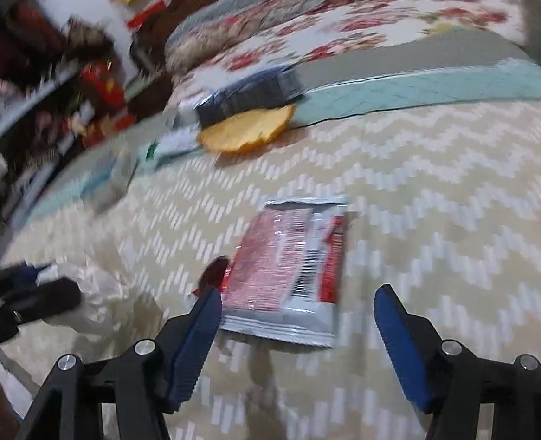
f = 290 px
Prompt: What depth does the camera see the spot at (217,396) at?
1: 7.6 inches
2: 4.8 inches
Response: 2

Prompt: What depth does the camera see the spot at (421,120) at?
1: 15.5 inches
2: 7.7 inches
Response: 2

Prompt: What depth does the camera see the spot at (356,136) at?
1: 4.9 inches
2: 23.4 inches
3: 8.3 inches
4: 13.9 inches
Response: 3

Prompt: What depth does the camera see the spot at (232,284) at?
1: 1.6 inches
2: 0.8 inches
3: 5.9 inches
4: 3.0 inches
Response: 3

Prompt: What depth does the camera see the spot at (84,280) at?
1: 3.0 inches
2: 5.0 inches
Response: 2

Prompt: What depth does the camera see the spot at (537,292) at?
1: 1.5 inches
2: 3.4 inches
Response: 2

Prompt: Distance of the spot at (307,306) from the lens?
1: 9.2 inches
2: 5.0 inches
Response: 2

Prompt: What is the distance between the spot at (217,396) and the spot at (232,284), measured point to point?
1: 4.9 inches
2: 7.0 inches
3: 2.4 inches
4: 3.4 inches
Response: 3

